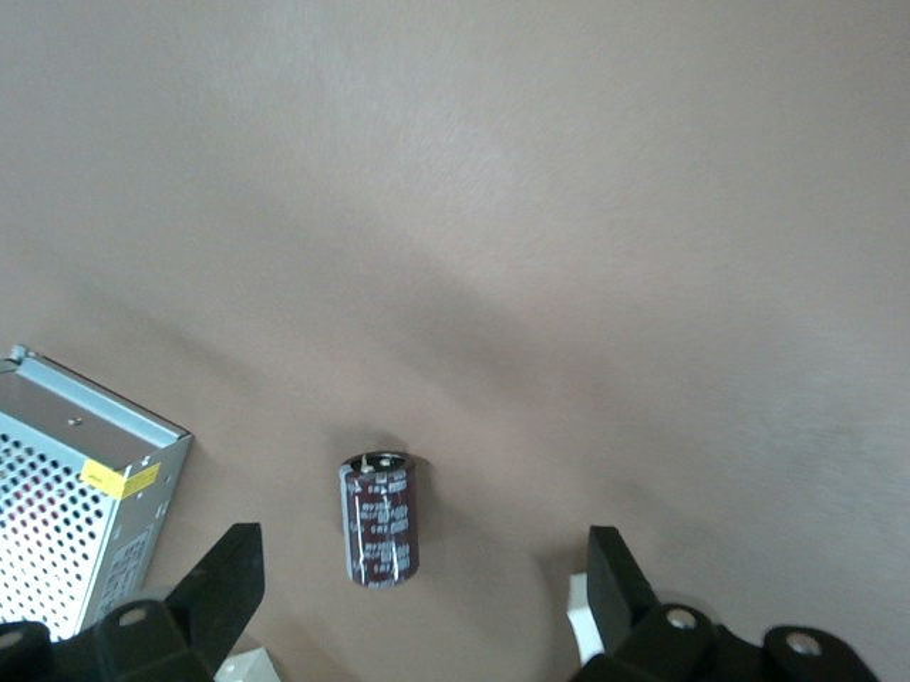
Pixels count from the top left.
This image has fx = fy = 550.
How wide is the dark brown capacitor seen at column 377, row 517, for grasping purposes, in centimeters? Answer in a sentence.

Measured across, the dark brown capacitor seen at column 377, row 517 comes to 2.8 cm.

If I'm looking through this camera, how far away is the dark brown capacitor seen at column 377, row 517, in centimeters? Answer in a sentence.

Measured from the camera, the dark brown capacitor seen at column 377, row 517 is 21.4 cm away.

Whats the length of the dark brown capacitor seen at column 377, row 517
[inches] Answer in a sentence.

The maximum extent of the dark brown capacitor seen at column 377, row 517 is roughly 2.1 in.

